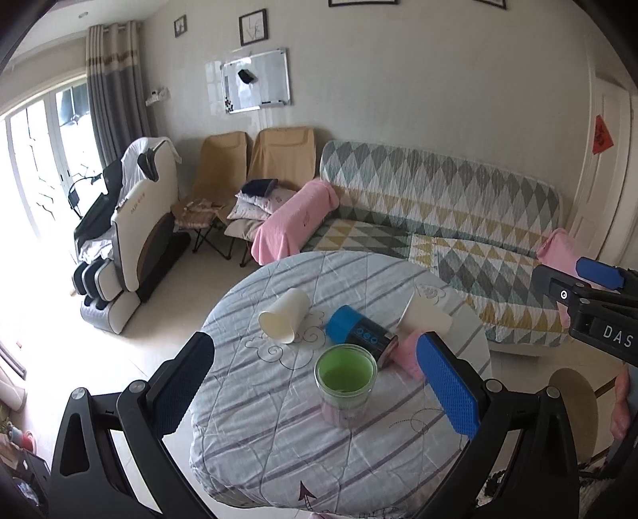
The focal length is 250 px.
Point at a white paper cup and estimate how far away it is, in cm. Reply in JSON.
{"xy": [284, 315], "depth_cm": 39.1}
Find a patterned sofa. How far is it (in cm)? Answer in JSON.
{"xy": [439, 208], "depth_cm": 122.3}
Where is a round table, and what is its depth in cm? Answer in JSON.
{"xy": [279, 439], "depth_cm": 28.3}
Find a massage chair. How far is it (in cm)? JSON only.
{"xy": [132, 232], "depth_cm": 126.0}
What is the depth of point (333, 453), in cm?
26.2
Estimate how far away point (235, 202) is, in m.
1.595
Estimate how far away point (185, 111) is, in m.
1.715
